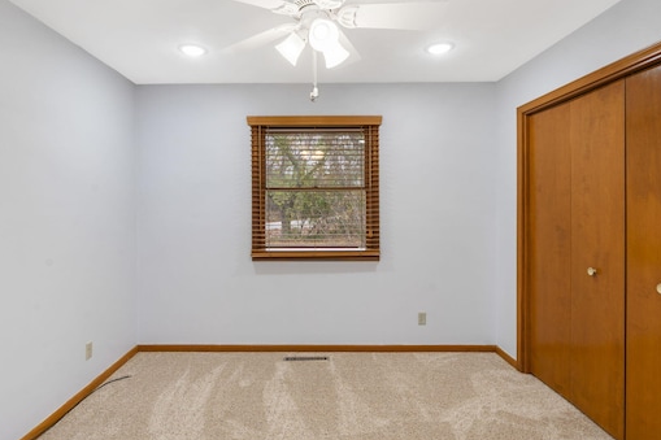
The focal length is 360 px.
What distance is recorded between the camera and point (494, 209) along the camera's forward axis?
335 centimetres

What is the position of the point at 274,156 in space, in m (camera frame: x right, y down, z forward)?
(-0.52, -0.59, 3.29)

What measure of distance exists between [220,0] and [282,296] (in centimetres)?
241

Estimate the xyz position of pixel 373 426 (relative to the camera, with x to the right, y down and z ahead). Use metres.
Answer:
(0.25, 1.24, 2.27)

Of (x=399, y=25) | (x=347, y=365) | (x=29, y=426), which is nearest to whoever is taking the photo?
(x=399, y=25)

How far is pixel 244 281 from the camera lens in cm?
333

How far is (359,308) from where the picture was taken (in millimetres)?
3375

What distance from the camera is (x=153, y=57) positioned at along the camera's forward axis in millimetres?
2535

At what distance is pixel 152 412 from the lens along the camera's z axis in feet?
7.77

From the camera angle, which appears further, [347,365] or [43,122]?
[347,365]

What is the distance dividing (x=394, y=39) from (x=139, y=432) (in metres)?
2.91

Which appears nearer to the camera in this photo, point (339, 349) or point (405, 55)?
point (405, 55)

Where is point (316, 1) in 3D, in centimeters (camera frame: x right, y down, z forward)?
(-6, -87, 139)

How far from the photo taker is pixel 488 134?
3314mm

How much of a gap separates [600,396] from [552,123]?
1.77 metres

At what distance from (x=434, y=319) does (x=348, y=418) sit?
54.8 inches

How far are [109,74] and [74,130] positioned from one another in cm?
67

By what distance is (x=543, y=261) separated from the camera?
9.16ft

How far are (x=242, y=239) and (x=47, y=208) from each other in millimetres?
1500

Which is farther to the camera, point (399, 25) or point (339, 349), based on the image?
point (339, 349)

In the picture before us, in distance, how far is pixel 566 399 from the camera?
259 cm

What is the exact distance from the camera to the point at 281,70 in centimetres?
285

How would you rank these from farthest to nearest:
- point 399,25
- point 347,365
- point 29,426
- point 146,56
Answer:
point 347,365, point 146,56, point 29,426, point 399,25
